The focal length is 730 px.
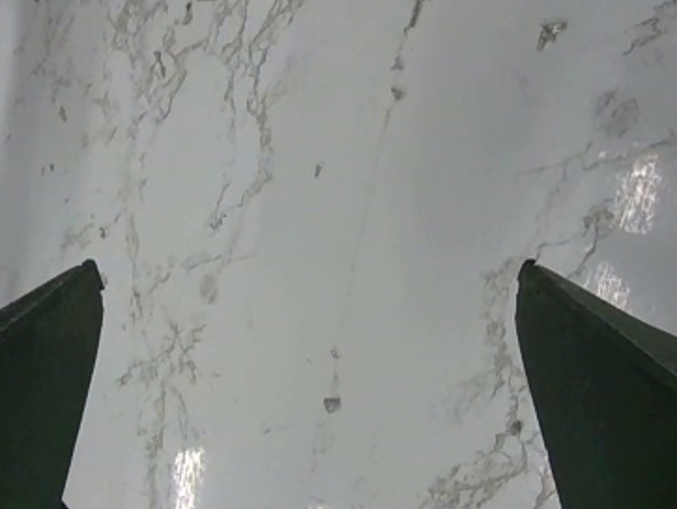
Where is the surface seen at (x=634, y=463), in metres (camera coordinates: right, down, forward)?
(0.038, 0.027, 0.098)

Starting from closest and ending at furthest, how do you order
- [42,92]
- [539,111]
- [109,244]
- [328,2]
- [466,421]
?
[539,111], [466,421], [328,2], [109,244], [42,92]

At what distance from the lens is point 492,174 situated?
231mm

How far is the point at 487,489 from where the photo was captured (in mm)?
241

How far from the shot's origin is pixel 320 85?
27.9 cm

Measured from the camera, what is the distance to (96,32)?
0.39 m

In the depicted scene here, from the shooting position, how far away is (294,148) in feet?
0.95

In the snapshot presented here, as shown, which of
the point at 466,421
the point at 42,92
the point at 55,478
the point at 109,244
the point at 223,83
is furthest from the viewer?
the point at 42,92

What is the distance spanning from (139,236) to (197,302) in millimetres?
56

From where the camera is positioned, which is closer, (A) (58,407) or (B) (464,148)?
(A) (58,407)

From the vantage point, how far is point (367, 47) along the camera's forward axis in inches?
10.33

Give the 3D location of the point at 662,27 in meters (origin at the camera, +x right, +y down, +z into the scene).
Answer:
(0.088, -0.061, 0.194)

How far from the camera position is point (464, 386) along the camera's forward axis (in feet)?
0.80

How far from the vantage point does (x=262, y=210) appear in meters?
0.30

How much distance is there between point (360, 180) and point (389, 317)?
50 mm

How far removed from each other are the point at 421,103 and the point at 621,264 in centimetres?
8.5

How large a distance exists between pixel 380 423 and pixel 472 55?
0.435 feet

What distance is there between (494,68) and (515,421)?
11.0 centimetres

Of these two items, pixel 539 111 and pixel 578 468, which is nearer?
pixel 578 468

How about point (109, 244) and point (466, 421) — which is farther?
point (109, 244)

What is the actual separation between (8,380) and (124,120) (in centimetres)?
29.0

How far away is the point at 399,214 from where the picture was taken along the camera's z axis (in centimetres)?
25.7

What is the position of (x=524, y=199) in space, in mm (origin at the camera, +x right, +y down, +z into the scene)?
(57, -17, 225)
